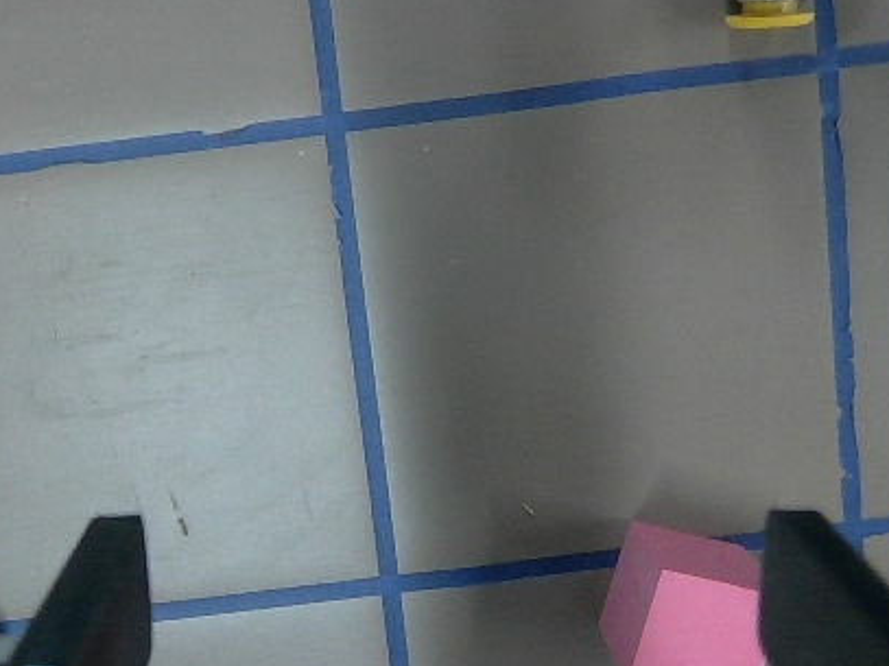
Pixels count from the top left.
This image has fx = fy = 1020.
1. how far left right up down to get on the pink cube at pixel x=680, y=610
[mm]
119 mm right / 170 mm down
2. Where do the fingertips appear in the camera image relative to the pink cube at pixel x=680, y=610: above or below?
above
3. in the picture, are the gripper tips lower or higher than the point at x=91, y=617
higher
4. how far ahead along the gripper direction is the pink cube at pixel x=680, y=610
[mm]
280 mm
